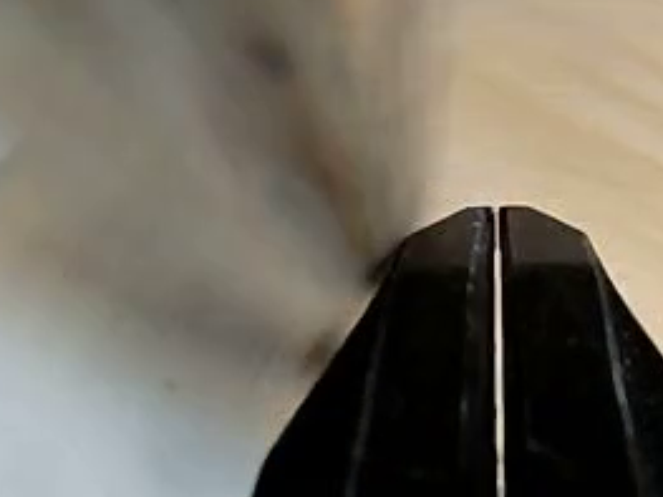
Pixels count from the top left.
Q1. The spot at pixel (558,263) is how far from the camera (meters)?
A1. The range from the camera to the spot at pixel (558,263) is 0.07 metres.

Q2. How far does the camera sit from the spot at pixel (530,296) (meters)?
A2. The camera's distance to the spot at pixel (530,296) comes out to 0.07 metres.

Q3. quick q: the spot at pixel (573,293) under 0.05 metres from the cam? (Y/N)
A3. N.

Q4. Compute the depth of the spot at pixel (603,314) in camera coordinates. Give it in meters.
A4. The depth of the spot at pixel (603,314) is 0.07 metres.

